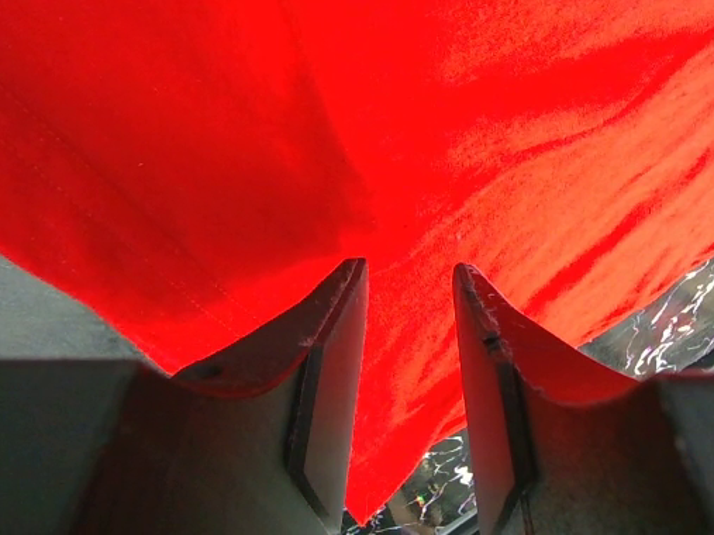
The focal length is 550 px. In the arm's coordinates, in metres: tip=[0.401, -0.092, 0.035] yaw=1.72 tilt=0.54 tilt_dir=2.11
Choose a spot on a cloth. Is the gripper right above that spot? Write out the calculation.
Cloth: at (549, 73)
Where the gripper would land: (376, 229)
Offset right in the picture ≈ 0.055 m
Offset up in the picture ≈ 0.038 m
Picture right, in the arm's axes = (cos(yaw), sin(yaw)) = (cos(1.72), sin(1.72)) = (-0.149, 0.989)
Picture up, in the arm's axes = (-sin(yaw), cos(yaw)) = (-0.989, -0.149)
Move = offset right × picture right + offset up × picture up = 0.055 × (-0.149, 0.989) + 0.038 × (-0.989, -0.149) = (-0.046, 0.049) m
Target = tip + move = (0.401, -0.092) + (-0.046, 0.049) = (0.355, -0.043) m
Distance to move = √((-0.046)² + 0.049²) = 0.067 m
Lined up (within 0.02 m)? 0.067 ≥ 0.02, so no
